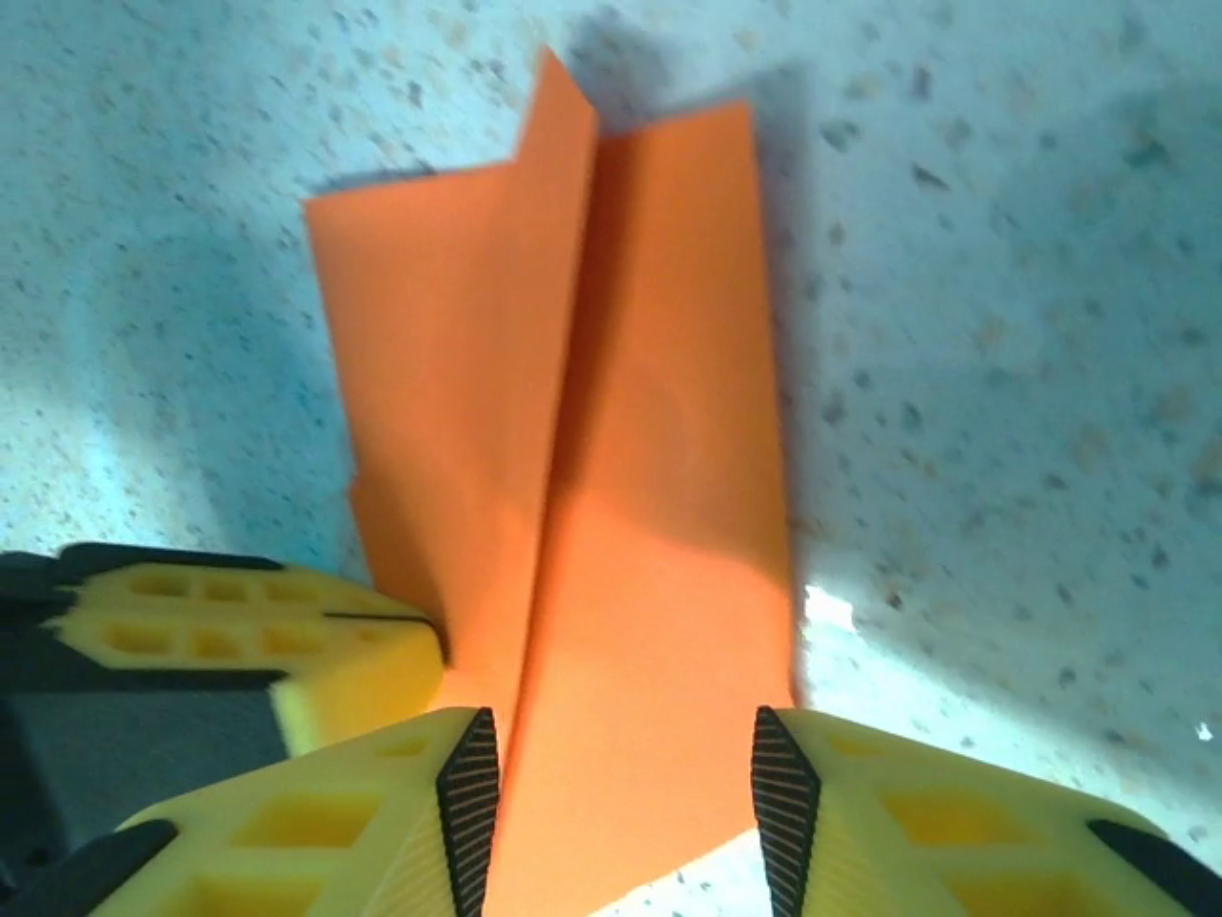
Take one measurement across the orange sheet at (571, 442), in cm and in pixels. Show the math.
True size ~ 13.3 cm
Edges: (523, 139), (642, 880)
Size in pixels = sqrt((642 - 523)**2 + (880 - 139)**2) = 750 px
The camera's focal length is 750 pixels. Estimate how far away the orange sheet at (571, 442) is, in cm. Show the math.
Depth = focal length * true size / size in pixels = 750 * 13.3 / 750 = 13.3 cm
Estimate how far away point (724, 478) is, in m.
0.11
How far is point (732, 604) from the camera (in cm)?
11.6
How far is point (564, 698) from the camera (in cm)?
14.0
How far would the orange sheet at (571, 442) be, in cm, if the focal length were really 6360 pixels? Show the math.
Depth = focal length * true size / size in pixels = 6360 * 13.3 / 750 = 112.8 cm
